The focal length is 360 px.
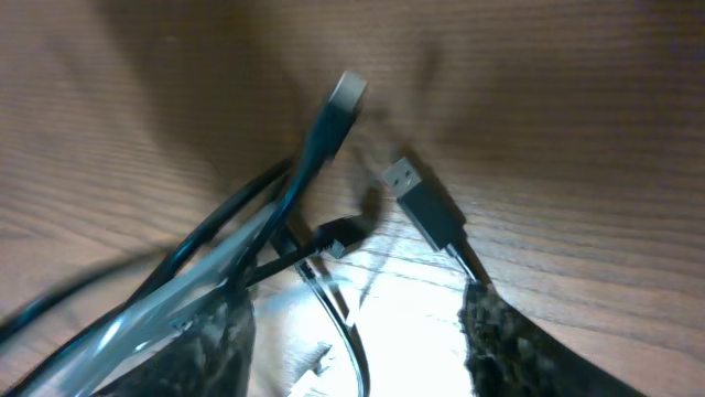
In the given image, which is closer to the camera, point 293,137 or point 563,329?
point 563,329

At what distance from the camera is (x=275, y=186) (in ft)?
0.58

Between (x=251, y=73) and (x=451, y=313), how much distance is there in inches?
5.71

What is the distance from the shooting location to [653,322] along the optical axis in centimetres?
13.0

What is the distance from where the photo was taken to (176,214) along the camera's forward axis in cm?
19.8

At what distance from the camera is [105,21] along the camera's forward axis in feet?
0.66

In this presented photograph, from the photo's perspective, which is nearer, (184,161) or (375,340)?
(375,340)

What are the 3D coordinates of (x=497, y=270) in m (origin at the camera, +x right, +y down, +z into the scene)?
(0.061, 0.030, 0.146)

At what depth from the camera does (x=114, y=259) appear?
219 mm

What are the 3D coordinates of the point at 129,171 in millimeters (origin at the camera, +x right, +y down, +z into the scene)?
(-128, -15, 207)

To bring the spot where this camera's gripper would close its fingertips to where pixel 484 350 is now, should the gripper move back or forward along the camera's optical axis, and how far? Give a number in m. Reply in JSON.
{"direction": "back", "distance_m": 0.019}

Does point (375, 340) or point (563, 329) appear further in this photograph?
point (375, 340)

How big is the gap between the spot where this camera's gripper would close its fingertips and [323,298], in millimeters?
81

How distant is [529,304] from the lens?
5.65 inches

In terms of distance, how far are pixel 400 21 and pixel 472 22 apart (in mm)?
29

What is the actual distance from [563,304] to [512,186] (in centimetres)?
5.0

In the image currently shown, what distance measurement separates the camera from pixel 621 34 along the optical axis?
124 mm

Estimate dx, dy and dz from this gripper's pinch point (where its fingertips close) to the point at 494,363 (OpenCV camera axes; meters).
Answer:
(0.029, -0.001, -0.024)

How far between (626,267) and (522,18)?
0.10 meters

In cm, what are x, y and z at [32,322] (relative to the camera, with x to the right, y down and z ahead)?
(-22.6, 9.0, 25.3)

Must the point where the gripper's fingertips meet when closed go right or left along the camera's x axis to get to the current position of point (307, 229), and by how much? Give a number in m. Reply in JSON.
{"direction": "left", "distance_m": 0.020}

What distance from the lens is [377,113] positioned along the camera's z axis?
0.16 metres

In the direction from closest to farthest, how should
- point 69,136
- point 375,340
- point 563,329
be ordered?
point 563,329, point 375,340, point 69,136

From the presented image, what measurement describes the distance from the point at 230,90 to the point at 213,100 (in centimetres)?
1.2

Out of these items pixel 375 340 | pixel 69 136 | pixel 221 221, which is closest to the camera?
pixel 375 340

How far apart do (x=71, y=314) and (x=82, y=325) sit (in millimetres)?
11

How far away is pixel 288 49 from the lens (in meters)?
0.17
